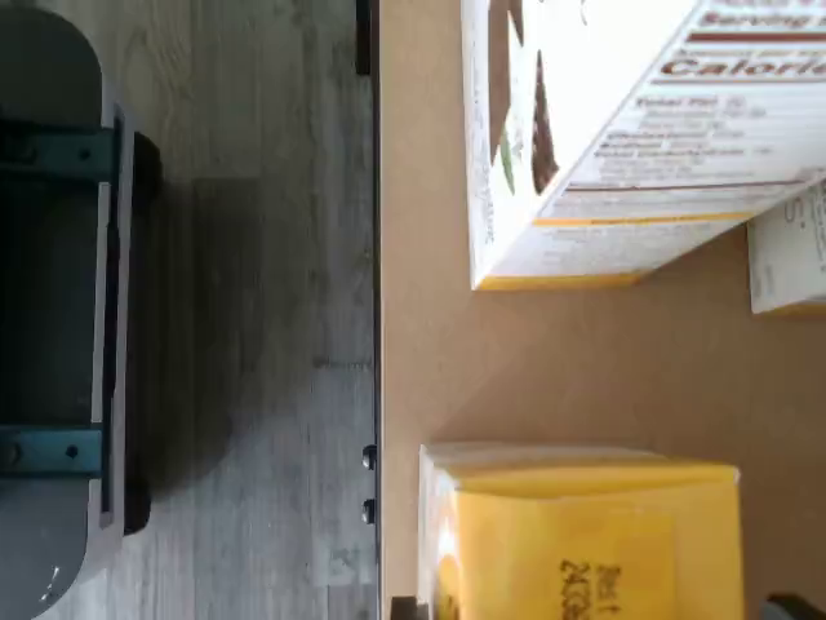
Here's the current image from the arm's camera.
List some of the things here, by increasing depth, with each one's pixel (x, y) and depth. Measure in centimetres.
1. white food box: [608, 141], 11.5 cm
2. white food box: [786, 243], 23.7 cm
3. gray wheeled cart: [74, 167], 62.3 cm

